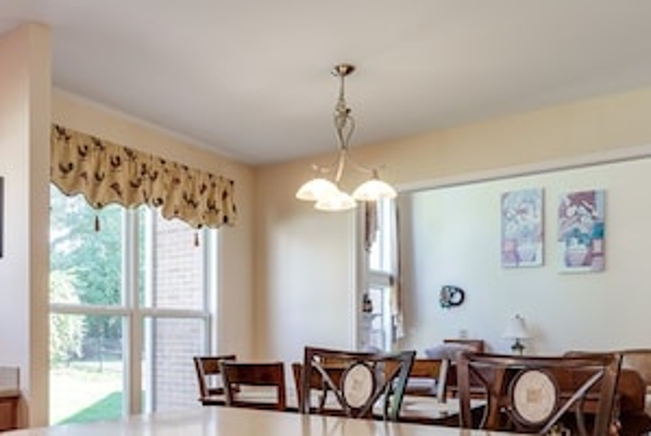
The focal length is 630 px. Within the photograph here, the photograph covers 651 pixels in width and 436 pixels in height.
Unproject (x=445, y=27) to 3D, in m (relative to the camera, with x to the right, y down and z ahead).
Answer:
(0.53, -0.88, 3.36)

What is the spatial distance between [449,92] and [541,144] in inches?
30.6

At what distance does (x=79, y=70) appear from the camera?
11.8 ft

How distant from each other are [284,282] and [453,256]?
10.6ft

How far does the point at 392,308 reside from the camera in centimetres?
780

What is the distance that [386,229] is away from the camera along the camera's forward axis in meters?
7.75

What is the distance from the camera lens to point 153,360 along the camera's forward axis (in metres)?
4.45

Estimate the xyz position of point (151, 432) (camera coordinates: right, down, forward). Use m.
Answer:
(-0.46, 0.57, 1.56)

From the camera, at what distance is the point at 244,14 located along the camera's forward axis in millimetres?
3084

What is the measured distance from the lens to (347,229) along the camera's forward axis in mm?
5209

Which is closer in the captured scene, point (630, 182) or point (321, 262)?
point (321, 262)

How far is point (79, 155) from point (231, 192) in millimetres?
1683

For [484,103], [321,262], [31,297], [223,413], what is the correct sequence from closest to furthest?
[223,413] → [31,297] → [484,103] → [321,262]

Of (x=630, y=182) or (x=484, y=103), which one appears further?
(x=630, y=182)

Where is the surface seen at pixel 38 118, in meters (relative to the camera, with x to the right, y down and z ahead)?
(-1.40, -0.48, 2.96)

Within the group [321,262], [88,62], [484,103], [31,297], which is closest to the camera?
[31,297]

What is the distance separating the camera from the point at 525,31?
3.46 meters

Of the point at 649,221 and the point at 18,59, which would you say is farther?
the point at 649,221

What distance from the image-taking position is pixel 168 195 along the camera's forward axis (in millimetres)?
4549

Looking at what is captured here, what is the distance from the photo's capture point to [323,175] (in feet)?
17.6

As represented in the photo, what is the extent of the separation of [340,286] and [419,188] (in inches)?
37.6

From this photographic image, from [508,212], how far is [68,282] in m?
5.44

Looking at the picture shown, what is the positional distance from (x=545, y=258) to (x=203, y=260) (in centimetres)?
419
